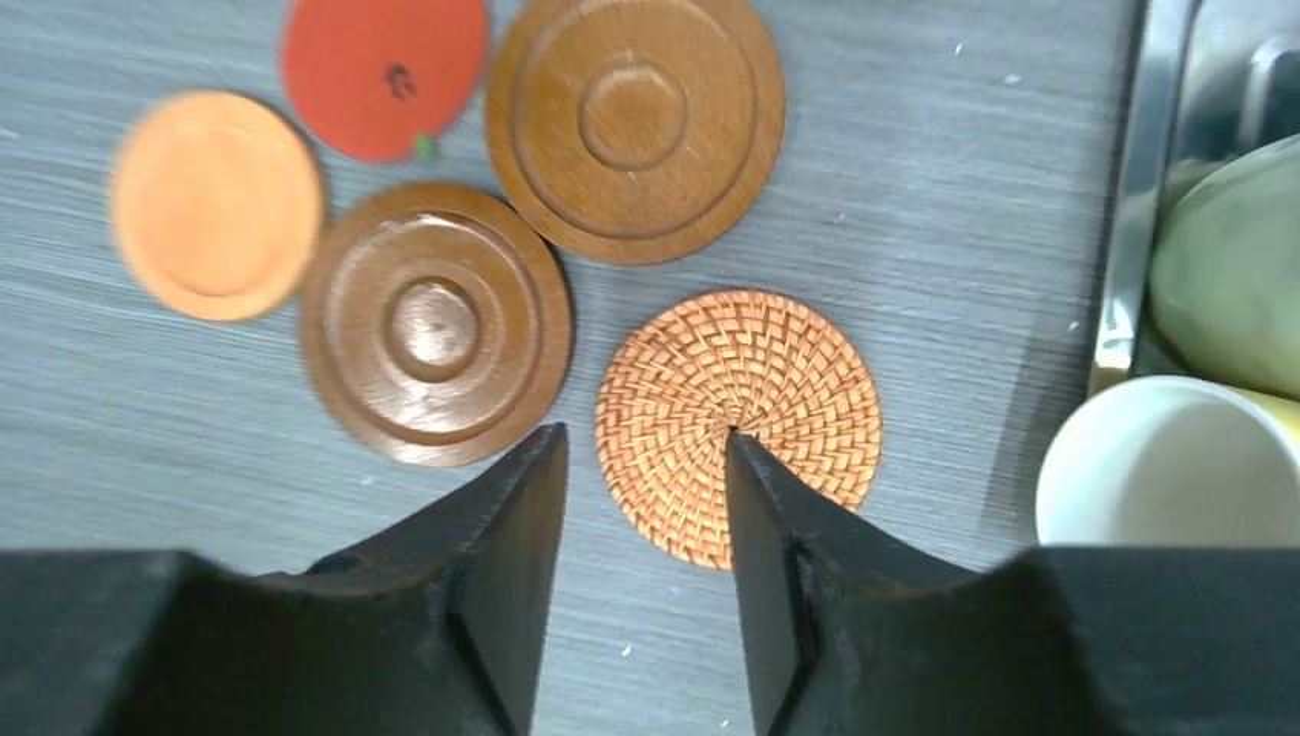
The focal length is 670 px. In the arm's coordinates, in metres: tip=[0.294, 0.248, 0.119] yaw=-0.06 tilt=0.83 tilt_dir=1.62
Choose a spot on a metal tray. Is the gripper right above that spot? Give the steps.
Metal tray: pixel (1216, 72)
Spot straight below the gripper: (677, 398)
Error right in the image ≈ 0.185 m
Error up in the image ≈ 0.116 m
Image right, in the arm's axes = (cos(yaw), sin(yaw)) = (cos(-0.06), sin(-0.06)) = (0.998, -0.060)
Image up, in the arm's axes = (-sin(yaw), cos(yaw)) = (0.060, 0.998)
Move = error right · image right + error up · image up = 0.185 · (0.998, -0.060) + 0.116 · (0.060, 0.998) = (0.192, 0.105) m
New position = tip + move = (0.294, 0.248) + (0.192, 0.105) = (0.486, 0.353) m
Distance to move = √(0.192² + 0.105²) = 0.219 m
Lined up (within 0.02 m)? 0.219 ≥ 0.02, so no
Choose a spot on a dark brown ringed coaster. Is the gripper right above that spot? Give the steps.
Dark brown ringed coaster: pixel (436, 322)
Spot straight below the gripper: (677, 398)
Error right in the image ≈ -0.094 m
Error up in the image ≈ 0.027 m
Image right, in the arm's axes = (cos(yaw), sin(yaw)) = (cos(-0.06), sin(-0.06)) = (0.998, -0.060)
Image up, in the arm's axes = (-sin(yaw), cos(yaw)) = (0.060, 0.998)
Move = error right · image right + error up · image up = -0.094 · (0.998, -0.060) + 0.027 · (0.060, 0.998) = (-0.092, 0.033) m
New position = tip + move = (0.294, 0.248) + (-0.092, 0.033) = (0.202, 0.281) m
Distance to move = √((-0.092)² + 0.033²) = 0.098 m
Lined up (within 0.02 m)? 0.098 ≥ 0.02, so no
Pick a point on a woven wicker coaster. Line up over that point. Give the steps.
Woven wicker coaster: pixel (742, 364)
Spot straight below the gripper: (677, 398)
Error right in the image ≈ 0.024 m
Error up in the image ≈ 0.013 m
Image right, in the arm's axes = (cos(yaw), sin(yaw)) = (cos(-0.06), sin(-0.06)) = (0.998, -0.060)
Image up, in the arm's axes = (-sin(yaw), cos(yaw)) = (0.060, 0.998)
Move = error right · image right + error up · image up = 0.024 · (0.998, -0.060) + 0.013 · (0.060, 0.998) = (0.025, 0.012) m
New position = tip + move = (0.294, 0.248) + (0.025, 0.012) = (0.319, 0.260) m
Distance to move = √(0.025² + 0.012²) = 0.028 m
Lined up before the move (within 0.02 m)? 0.028 ≥ 0.02, so no
